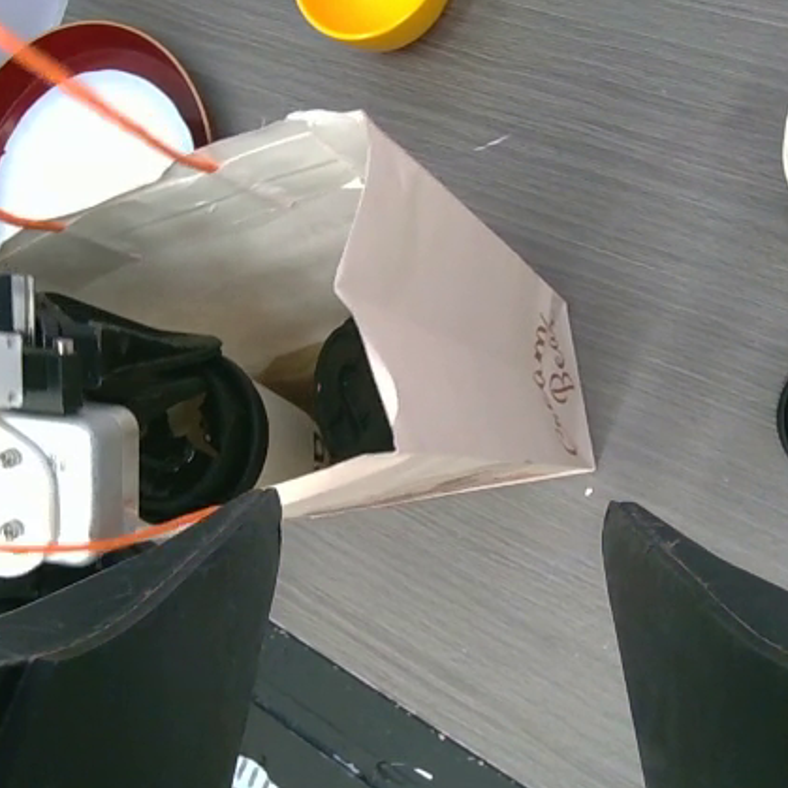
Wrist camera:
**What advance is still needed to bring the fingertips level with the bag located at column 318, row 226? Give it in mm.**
183 mm.

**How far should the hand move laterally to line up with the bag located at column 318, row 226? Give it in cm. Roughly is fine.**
Left: 5 cm.

